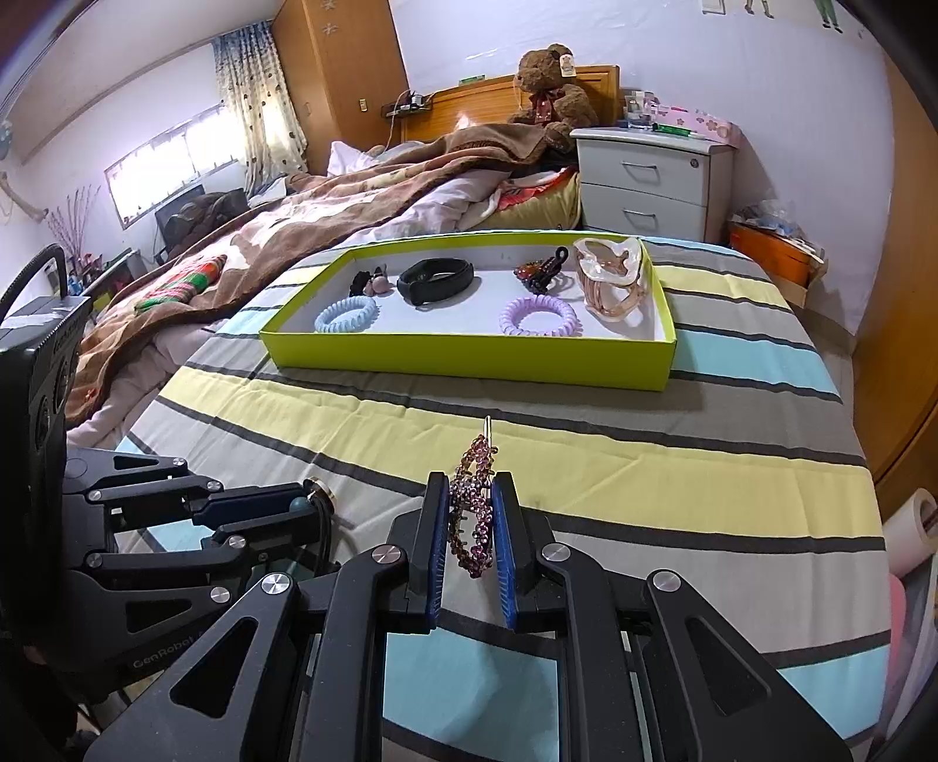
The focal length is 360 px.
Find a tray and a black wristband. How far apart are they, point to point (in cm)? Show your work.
Tray: pixel (454, 337), depth ≈ 18.7 cm
Black wristband: pixel (444, 284), depth ≈ 26.8 cm
Difference in the image plane ≈ 5.5 cm
Depth difference = 26.8 - 18.7 = 8.1 cm
Distance = √(difference in the image plane² + depth difference²) = √(5.5² + 8.1²) = 9.8 cm
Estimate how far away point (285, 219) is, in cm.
91.1
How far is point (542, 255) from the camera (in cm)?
28.8
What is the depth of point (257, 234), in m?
0.921
